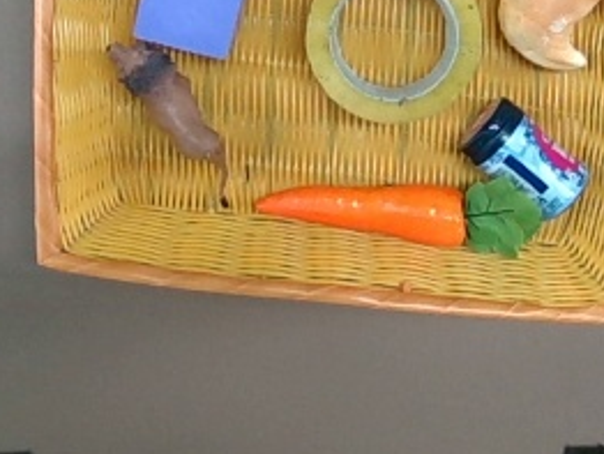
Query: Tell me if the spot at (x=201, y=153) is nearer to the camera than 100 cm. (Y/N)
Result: Y.
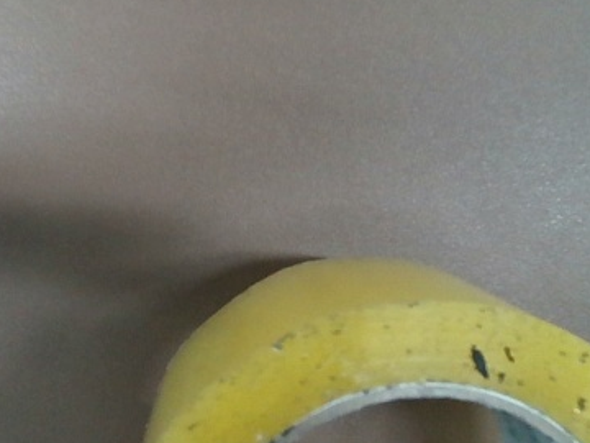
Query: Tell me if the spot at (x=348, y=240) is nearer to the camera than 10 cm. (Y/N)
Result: N.
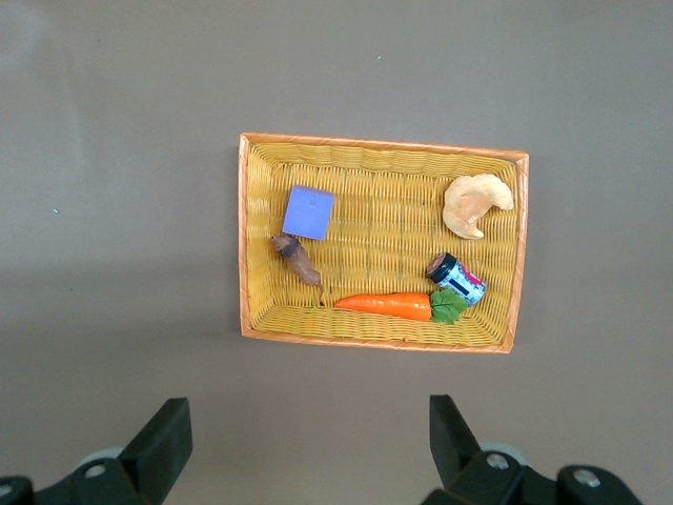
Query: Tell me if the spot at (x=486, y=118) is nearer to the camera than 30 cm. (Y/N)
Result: N.
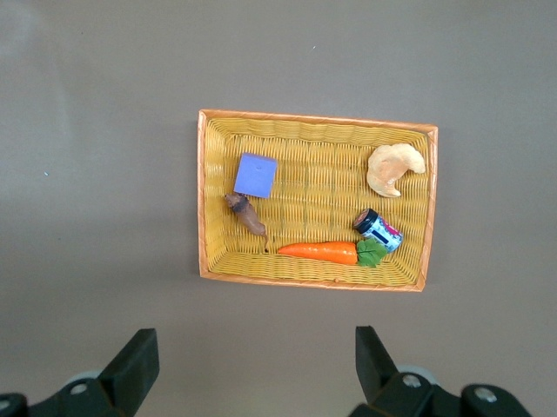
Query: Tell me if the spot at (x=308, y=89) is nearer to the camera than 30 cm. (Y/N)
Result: N.
